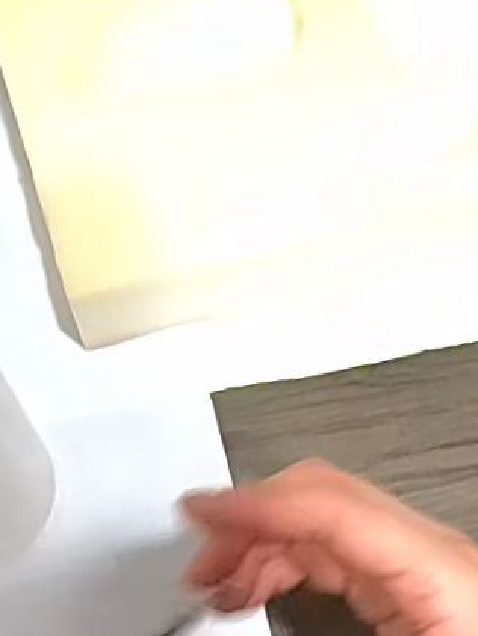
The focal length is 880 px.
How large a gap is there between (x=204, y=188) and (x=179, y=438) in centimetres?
15.5

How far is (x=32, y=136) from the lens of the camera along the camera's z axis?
48.6 centimetres

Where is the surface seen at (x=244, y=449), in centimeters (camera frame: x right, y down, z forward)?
(0.3, 6.4, 42.3)

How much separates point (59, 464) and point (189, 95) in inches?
8.90

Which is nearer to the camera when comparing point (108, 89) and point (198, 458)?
point (198, 458)

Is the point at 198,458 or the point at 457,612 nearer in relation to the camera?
the point at 457,612

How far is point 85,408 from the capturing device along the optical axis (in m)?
0.437

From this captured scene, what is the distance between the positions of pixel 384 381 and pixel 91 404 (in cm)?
14.7

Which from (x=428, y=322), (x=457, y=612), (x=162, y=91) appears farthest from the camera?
(x=162, y=91)

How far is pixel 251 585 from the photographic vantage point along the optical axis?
11.09 inches

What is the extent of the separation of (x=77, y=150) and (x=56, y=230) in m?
0.049

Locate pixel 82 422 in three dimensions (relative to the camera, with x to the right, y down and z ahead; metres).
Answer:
(-0.076, 0.051, 0.433)

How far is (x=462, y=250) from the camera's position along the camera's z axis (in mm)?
497

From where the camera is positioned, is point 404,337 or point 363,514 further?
point 404,337

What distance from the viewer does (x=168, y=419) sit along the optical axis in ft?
1.416

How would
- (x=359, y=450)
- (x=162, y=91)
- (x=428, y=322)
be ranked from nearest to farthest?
(x=359, y=450), (x=428, y=322), (x=162, y=91)

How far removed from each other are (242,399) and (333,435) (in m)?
0.049

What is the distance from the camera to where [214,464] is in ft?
1.367

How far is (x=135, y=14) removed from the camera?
1.713 feet

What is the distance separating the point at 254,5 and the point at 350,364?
22.8 centimetres

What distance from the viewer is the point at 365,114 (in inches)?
20.49

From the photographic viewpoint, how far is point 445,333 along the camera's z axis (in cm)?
45.4

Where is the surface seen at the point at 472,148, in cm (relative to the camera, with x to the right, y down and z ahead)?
(13.5, -9.8, 50.8)
